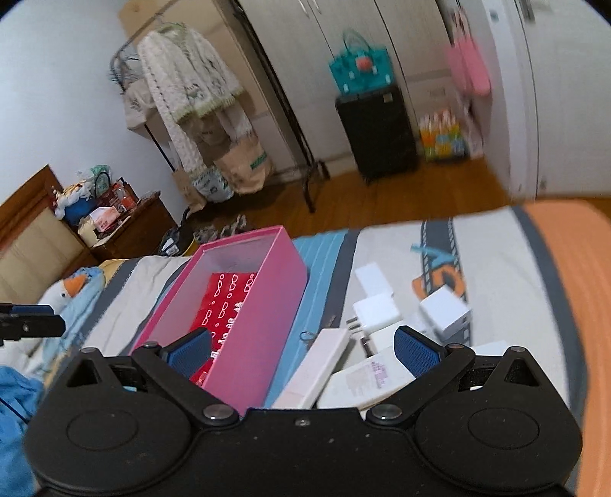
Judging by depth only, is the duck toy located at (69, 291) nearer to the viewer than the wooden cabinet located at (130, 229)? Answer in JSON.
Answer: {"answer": true}
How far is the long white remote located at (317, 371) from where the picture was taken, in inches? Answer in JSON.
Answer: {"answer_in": 13.0}
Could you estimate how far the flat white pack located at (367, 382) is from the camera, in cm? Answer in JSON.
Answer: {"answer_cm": 29.9}
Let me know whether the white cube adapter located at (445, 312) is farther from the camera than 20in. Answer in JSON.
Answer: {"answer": false}
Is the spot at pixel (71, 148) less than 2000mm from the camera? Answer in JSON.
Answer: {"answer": true}
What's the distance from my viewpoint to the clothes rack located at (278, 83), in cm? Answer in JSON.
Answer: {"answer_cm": 142.4}
